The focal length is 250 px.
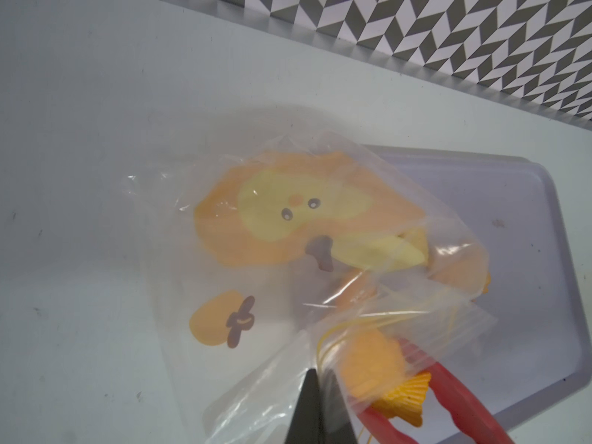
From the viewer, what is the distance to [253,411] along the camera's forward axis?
0.170m

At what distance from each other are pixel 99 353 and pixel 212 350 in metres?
0.068

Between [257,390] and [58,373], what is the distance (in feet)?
0.398

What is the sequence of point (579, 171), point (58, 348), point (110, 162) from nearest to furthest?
point (58, 348) → point (110, 162) → point (579, 171)

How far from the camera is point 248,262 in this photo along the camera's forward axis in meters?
0.188

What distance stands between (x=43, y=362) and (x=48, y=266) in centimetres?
5.3

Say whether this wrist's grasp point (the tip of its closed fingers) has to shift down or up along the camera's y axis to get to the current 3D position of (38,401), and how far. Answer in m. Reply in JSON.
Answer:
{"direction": "down", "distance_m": 0.043}

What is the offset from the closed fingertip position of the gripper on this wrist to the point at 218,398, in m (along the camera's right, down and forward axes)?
(-0.056, 0.060, 0.076)

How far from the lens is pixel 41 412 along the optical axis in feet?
0.470

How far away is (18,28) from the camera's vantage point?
0.182m

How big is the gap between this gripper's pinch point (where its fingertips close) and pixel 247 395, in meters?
0.107

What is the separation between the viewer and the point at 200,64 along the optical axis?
222 mm

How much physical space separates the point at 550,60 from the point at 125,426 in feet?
1.895

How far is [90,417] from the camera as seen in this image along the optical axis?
149 mm

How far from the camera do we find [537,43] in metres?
0.308

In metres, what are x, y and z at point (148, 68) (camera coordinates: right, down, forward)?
(-0.116, -0.114, 0.206)

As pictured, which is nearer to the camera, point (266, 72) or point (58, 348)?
point (58, 348)

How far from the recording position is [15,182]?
16.3 centimetres

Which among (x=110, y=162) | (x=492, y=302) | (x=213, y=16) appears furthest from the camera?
(x=492, y=302)

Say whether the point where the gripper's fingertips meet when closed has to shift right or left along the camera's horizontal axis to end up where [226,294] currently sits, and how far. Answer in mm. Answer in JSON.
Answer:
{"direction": "left", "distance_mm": 53}

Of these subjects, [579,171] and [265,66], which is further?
[579,171]

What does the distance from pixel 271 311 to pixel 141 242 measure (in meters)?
0.103

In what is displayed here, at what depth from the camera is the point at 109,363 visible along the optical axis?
6.21 inches

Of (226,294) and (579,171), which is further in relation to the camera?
(579,171)

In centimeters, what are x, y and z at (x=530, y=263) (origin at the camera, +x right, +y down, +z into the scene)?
(30.6, 5.0, 31.4)

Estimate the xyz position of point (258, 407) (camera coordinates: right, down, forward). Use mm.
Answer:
(-27, 123, 171)

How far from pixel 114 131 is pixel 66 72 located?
0.049m
